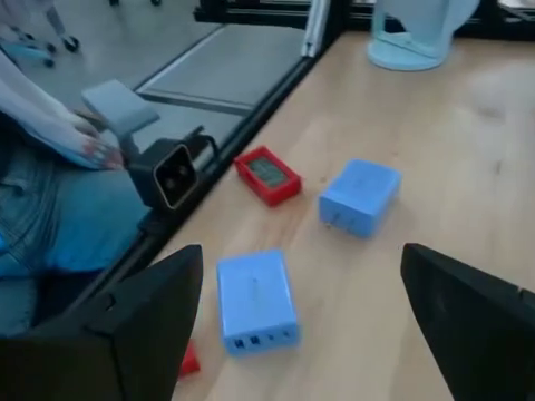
- How broad is the blocks?
A: 4.4 cm
B: 2.3 cm
C: 1.2 cm
D: 8.7 cm
- A
- Tell me the distance from the camera to the blocks.
A: 4.6 cm
B: 10.1 cm
C: 22.0 cm
D: 2.1 cm
- C
